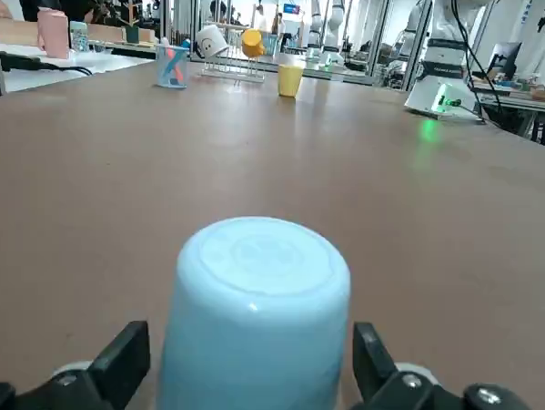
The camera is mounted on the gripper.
The distance between the camera and pixel (106, 72) comes out to 103.1cm.
In this image, pixel (500, 191) is behind pixel (462, 366) by roughly 29.6cm.
The distance from the camera to pixel (232, 328) is 9.8cm.
